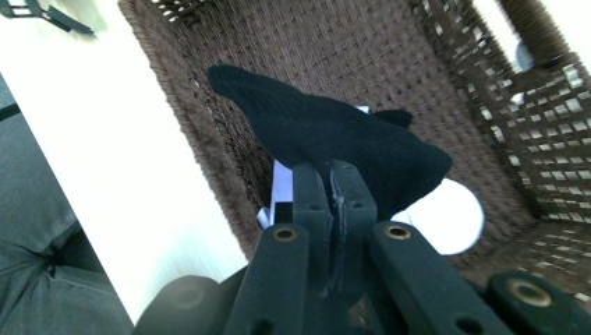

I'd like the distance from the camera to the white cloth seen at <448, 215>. about 30.2 centimetres
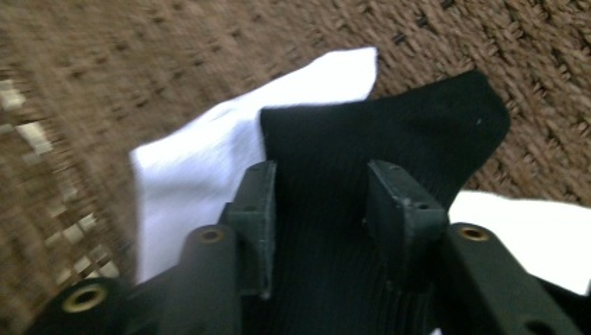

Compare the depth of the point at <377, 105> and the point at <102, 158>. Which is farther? the point at <102, 158>
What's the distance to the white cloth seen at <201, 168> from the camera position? about 10.8 centimetres
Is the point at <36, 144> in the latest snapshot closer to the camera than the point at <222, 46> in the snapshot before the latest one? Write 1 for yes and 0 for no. 1
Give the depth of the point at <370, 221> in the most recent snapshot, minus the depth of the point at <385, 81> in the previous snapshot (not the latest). -22.0 centimetres
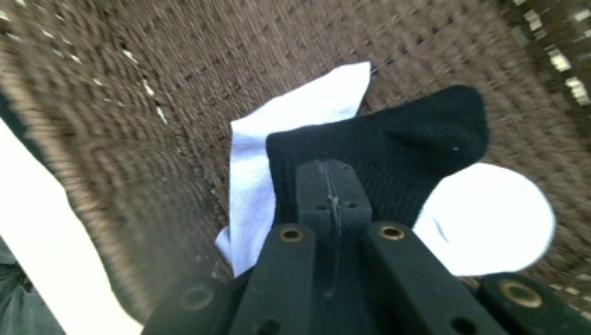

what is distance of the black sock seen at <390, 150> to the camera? about 16.7 centimetres
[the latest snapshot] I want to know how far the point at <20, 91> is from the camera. about 11.6 centimetres
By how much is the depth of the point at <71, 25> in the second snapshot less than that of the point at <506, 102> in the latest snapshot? 7.1 centimetres
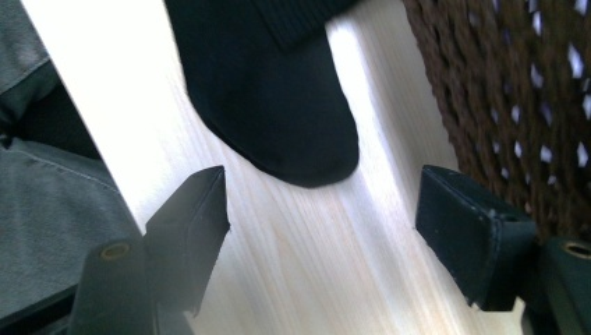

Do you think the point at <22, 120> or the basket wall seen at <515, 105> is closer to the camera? the basket wall seen at <515, 105>
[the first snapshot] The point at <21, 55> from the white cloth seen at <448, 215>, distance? about 49.1 centimetres
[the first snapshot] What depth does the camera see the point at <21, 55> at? about 33.6 centimetres
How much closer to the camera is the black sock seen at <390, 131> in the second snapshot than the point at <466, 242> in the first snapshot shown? 18.3 centimetres
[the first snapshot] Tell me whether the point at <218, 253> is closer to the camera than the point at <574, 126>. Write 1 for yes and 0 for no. 0
